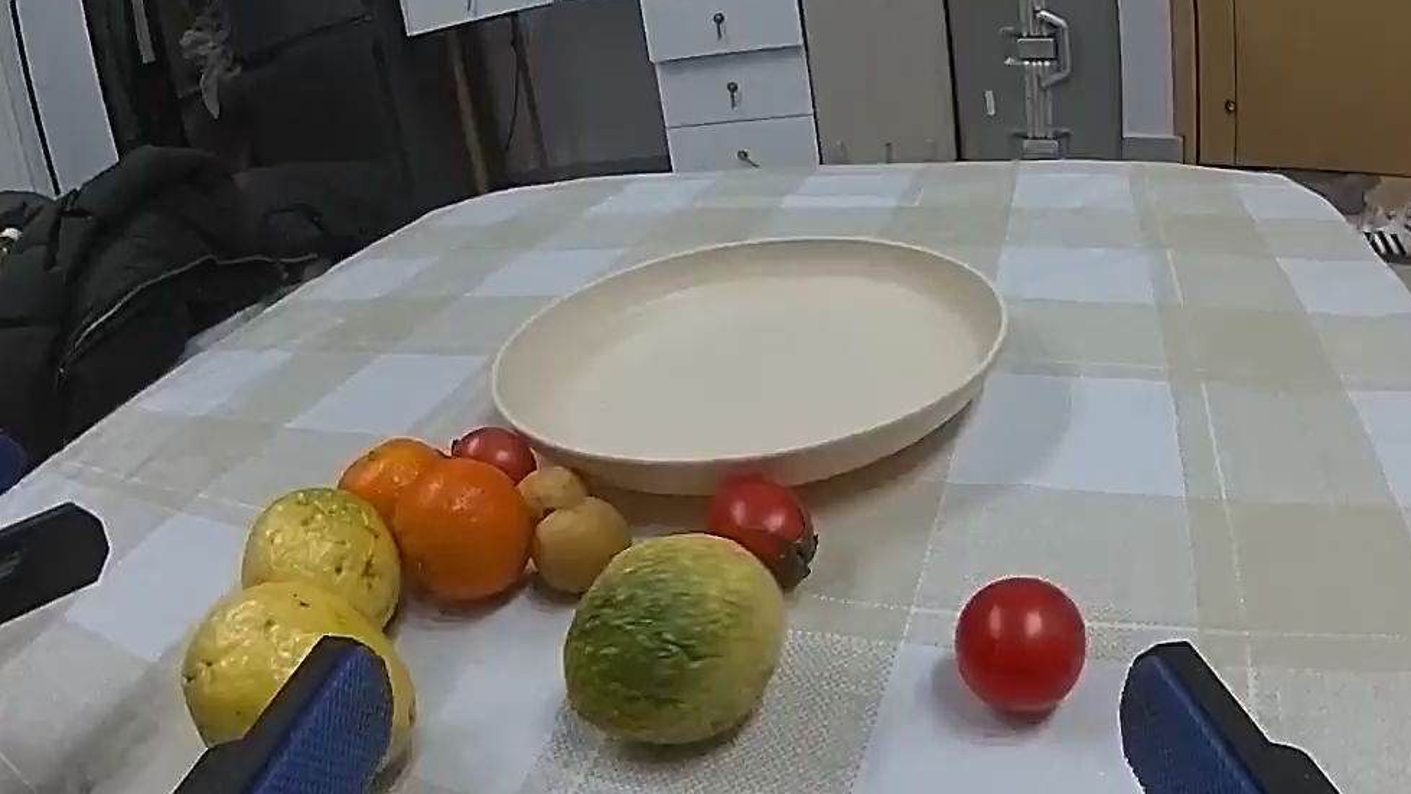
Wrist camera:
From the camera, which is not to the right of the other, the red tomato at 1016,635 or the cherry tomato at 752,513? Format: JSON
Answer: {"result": "the cherry tomato"}
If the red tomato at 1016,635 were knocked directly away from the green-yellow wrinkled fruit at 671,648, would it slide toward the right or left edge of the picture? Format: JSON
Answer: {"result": "right"}
